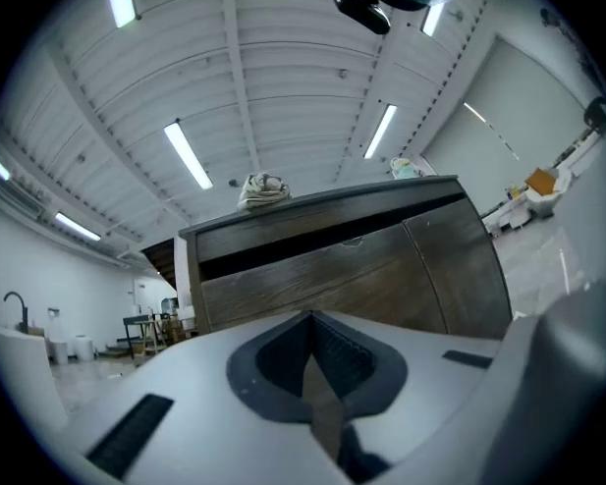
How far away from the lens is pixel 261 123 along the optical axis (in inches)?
69.64

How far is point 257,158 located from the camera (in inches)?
85.08

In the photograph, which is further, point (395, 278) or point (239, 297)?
point (395, 278)

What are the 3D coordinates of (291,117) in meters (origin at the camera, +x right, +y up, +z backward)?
(-0.186, 1.872, -1.819)

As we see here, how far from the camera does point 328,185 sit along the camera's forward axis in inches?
145.34

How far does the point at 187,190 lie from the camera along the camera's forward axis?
2359mm

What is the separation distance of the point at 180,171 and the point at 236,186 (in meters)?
1.021

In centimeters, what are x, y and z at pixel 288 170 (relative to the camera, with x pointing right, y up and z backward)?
(-30.8, 148.8, -286.8)

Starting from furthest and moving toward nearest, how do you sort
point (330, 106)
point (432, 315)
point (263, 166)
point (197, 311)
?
point (263, 166)
point (330, 106)
point (432, 315)
point (197, 311)

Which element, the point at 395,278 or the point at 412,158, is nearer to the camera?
the point at 395,278

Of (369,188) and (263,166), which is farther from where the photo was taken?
(263,166)

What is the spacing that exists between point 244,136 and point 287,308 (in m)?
2.547

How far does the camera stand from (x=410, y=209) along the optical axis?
27.7 cm

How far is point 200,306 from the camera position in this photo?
177 mm

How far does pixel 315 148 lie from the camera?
2543 millimetres

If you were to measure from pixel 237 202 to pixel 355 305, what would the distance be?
3568mm

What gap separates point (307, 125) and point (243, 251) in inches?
103.90

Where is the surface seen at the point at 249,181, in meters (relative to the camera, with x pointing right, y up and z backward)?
(-0.092, 0.106, -0.238)

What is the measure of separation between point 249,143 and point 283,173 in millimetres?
1102

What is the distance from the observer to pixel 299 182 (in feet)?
10.852

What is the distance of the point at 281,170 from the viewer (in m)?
2.796

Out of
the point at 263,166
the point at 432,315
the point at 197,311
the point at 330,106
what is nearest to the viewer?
the point at 197,311

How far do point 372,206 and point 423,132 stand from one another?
4.362 m
